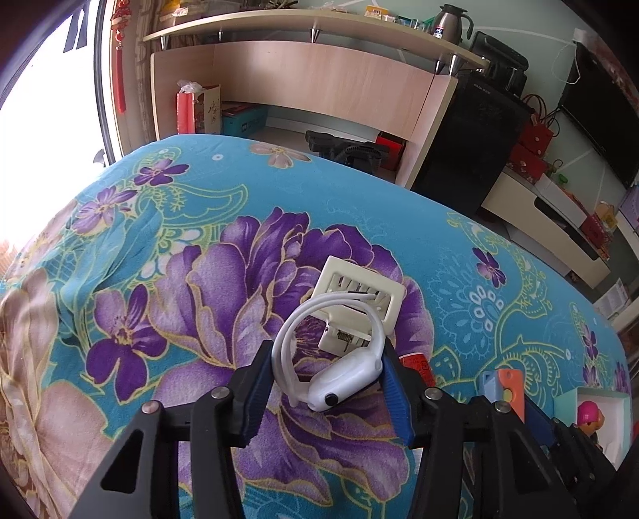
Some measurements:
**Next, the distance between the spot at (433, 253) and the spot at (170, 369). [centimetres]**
Around 21.6 centimetres, point to point.

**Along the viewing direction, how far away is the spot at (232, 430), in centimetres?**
Close to 6.0 centimetres.

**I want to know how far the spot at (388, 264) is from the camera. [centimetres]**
Looks like 18.6 centimetres.

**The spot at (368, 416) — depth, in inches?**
Estimated at 4.7 inches.

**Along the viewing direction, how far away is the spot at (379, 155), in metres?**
0.797 metres or so.

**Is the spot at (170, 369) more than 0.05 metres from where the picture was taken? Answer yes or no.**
Yes.

